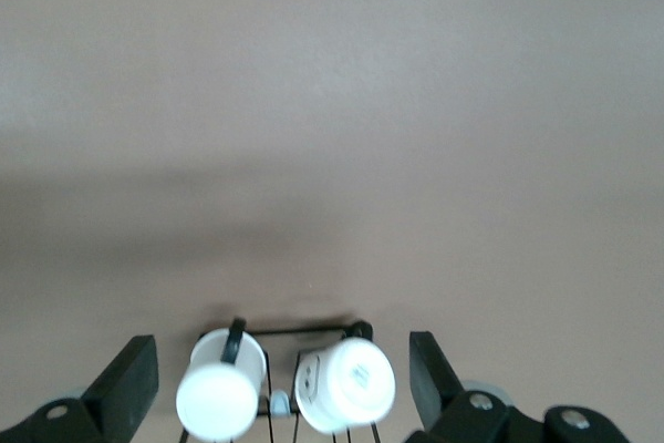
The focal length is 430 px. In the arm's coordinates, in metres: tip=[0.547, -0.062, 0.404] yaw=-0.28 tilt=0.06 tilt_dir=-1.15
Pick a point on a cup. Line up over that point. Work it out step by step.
Cup: pixel (219, 387)
Spot straight below the gripper: (289, 180)
Offset right in the picture ≈ -0.079 m
Offset up in the picture ≈ -0.197 m
Picture right, in the arm's axes = (cos(yaw), sin(yaw)) = (cos(-0.28), sin(-0.28)) = (0.961, -0.276)
Picture up, in the arm's axes = (-sin(yaw), cos(yaw)) = (0.276, 0.961)
Move = offset right · picture right + offset up · picture up = -0.079 · (0.961, -0.276) + (-0.197) · (0.276, 0.961) = (-0.130, -0.168) m
Goal = tip + move = (0.547, -0.062) + (-0.130, -0.168) = (0.417, -0.230) m
Length of the move = √((-0.130)² + (-0.168)²) = 0.212 m
Lined up before moving (within 0.02 m)? 0.212 ≥ 0.02, so no
